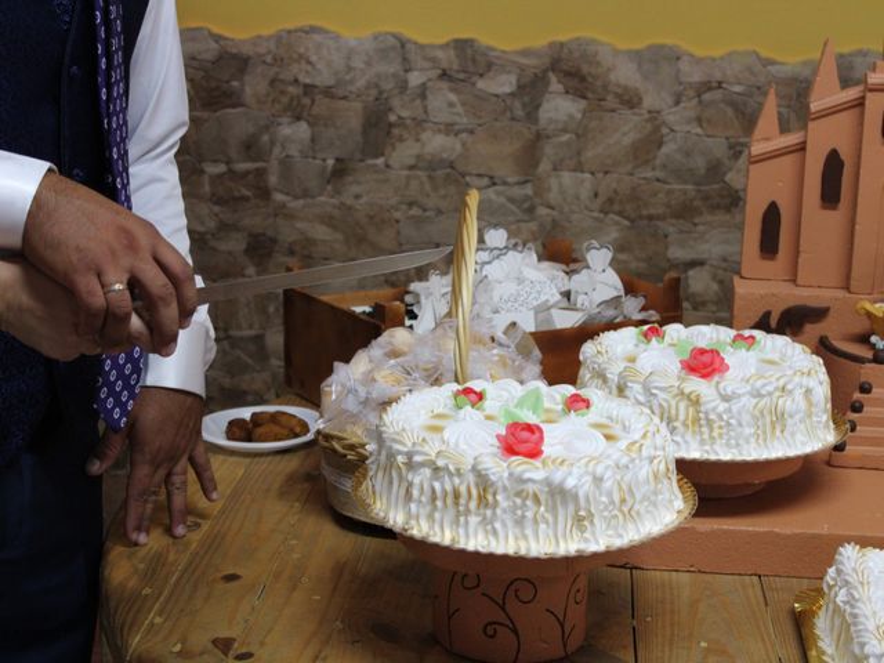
**Check which of the white frosted cake at (522, 468) and the second white cake at (717, 388) is farther from the camera.**
the second white cake

**Between the knife at (318, 274) and the wooden crate at (355, 330), what's the distance (m)?**
0.56 m

**I'd like the distance from the camera to the knife. Use m.**
1.49 m

